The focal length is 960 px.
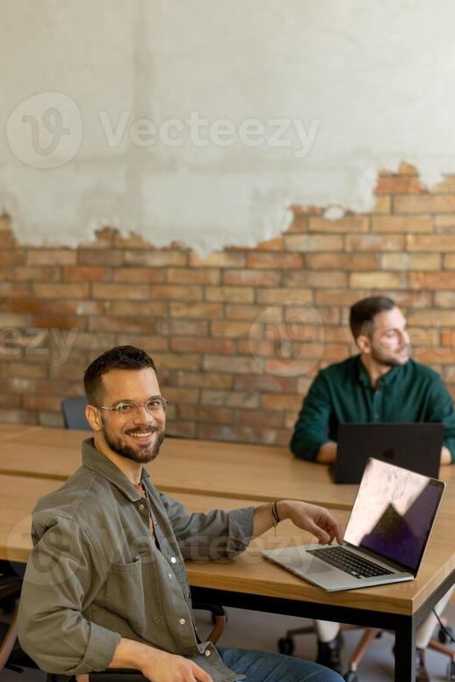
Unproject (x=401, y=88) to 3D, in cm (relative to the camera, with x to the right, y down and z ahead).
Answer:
(77, -112, 430)

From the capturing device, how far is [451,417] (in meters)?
3.60

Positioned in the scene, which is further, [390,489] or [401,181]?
[401,181]

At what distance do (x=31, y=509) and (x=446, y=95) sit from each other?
102 inches

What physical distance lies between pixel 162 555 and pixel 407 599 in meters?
0.55

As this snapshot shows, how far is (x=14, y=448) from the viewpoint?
12.4 feet

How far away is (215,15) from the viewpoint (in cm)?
460

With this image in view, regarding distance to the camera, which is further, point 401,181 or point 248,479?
point 401,181

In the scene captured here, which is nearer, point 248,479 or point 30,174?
point 248,479

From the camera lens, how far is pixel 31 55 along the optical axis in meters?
5.01

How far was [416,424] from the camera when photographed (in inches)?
121

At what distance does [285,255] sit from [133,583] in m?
2.70

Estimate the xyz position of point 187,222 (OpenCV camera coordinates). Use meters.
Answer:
(-0.20, -0.58, 4.75)

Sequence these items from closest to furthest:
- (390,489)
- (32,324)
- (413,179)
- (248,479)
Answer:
(390,489)
(248,479)
(413,179)
(32,324)

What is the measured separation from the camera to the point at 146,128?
15.7ft

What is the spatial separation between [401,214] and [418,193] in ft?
0.38

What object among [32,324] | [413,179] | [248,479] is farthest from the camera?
[32,324]

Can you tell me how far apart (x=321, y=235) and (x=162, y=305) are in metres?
0.89

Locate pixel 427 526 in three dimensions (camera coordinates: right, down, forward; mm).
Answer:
(460, 428, 2223)

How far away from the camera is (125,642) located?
1985 mm

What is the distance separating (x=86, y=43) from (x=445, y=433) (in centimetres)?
274

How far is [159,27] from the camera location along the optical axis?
471 centimetres

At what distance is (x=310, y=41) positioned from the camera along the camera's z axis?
174 inches
